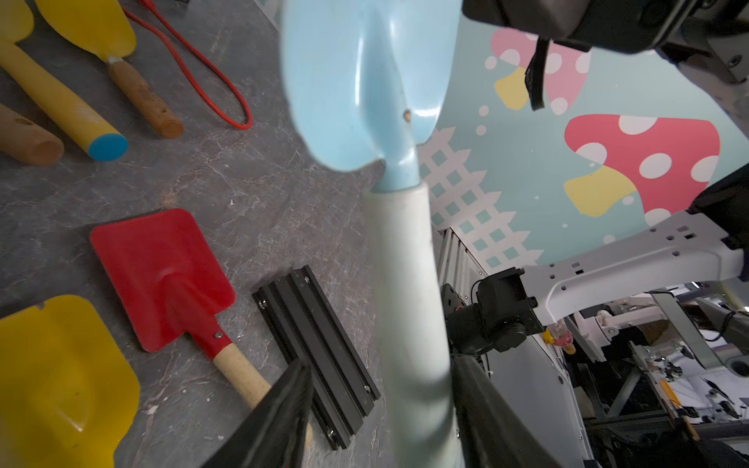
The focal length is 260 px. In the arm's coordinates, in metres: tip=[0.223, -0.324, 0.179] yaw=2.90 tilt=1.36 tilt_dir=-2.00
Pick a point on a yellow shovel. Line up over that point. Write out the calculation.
Yellow shovel: at (92, 23)
Where the gripper would land: (217, 445)
Error right in the image ≈ -0.251 m
Error up in the image ≈ 0.278 m
Image right, in the arm's axes = (cos(yaw), sin(yaw)) = (cos(2.90), sin(2.90)) = (-0.971, 0.239)
Image up, in the arm's axes = (-sin(yaw), cos(yaw)) = (-0.239, -0.971)
Move = error right × image right + error up × image up = -0.251 × (-0.971, 0.239) + 0.278 × (-0.239, -0.971) = (0.177, -0.330) m
New position = tip + move = (0.223, -0.324) + (0.177, -0.330) = (0.400, -0.654) m
Length of the move = √(0.177² + (-0.330)²) = 0.374 m
Lined up before moving (within 0.02 m)? 0.374 ≥ 0.02, so no
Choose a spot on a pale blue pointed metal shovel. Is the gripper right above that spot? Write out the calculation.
Pale blue pointed metal shovel: at (365, 52)
Where the gripper would land: (217, 445)
Error right in the image ≈ -0.060 m (measured parallel to the ground, though from here the point appears right of the landing spot)
Error up in the image ≈ 0.036 m
Image right, in the arm's axes = (cos(yaw), sin(yaw)) = (cos(2.90), sin(2.90)) = (-0.971, 0.239)
Image up, in the arm's axes = (-sin(yaw), cos(yaw)) = (-0.239, -0.971)
Move = error right × image right + error up × image up = -0.060 × (-0.971, 0.239) + 0.036 × (-0.239, -0.971) = (0.050, -0.049) m
New position = tip + move = (0.223, -0.324) + (0.050, -0.049) = (0.273, -0.373) m
Length of the move = √(0.050² + (-0.049)²) = 0.070 m
Lined up (within 0.02 m)? 0.070 ≥ 0.02, so no
